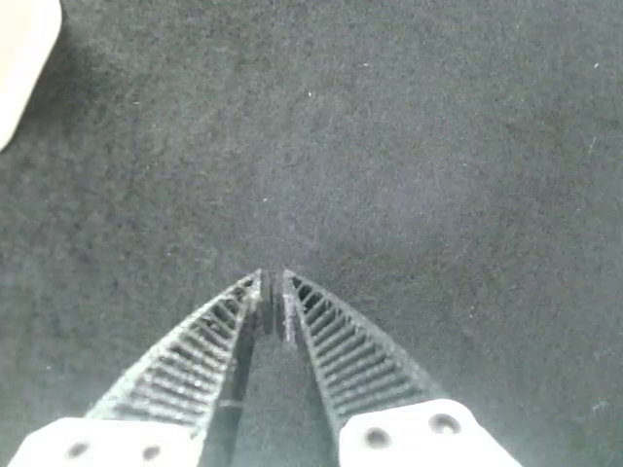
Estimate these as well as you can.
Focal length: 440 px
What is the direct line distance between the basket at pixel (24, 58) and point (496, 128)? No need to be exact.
168 millimeters

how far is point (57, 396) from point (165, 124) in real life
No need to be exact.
99 millimeters

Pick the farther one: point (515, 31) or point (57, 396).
Point (515, 31)

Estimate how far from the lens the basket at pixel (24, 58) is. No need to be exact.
138 millimeters

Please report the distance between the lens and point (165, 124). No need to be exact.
155 millimeters

